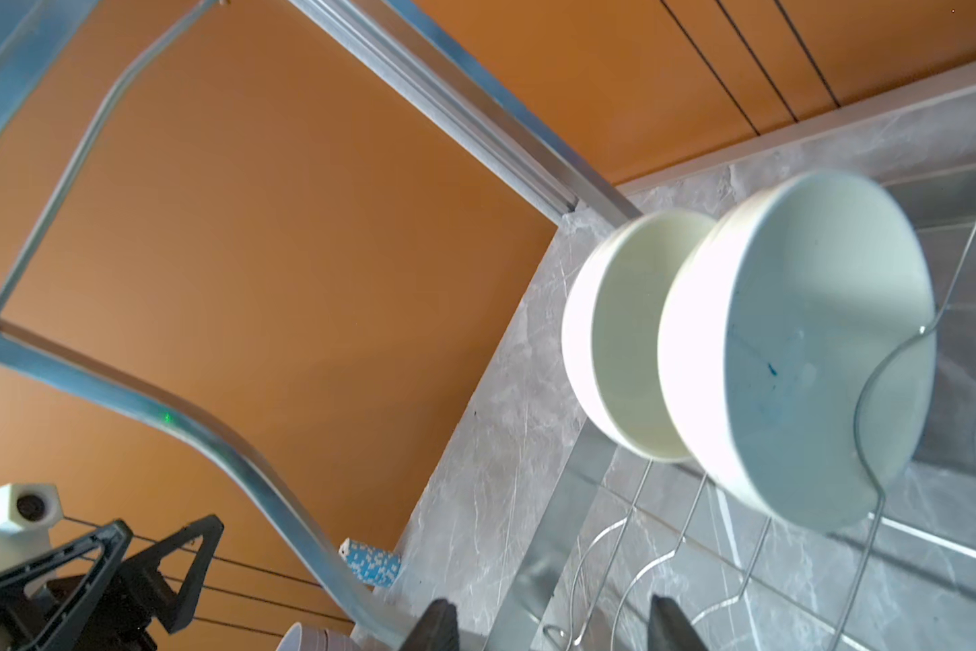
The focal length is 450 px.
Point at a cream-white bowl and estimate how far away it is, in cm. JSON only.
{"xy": [798, 297], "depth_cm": 19.8}
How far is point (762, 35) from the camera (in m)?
0.340
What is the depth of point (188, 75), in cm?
49.9
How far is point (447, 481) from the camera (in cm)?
57.2
